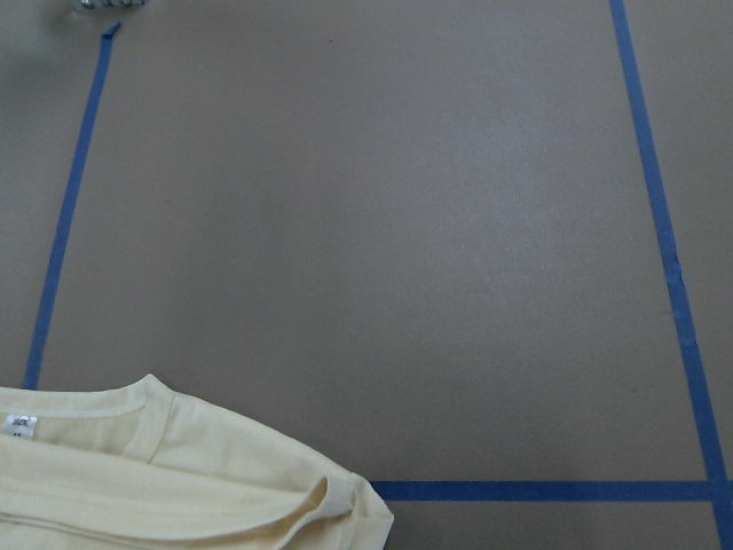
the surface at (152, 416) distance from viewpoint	31.3 cm.
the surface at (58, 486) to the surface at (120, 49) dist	32.9 cm.
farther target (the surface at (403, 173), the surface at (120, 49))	The surface at (120, 49).
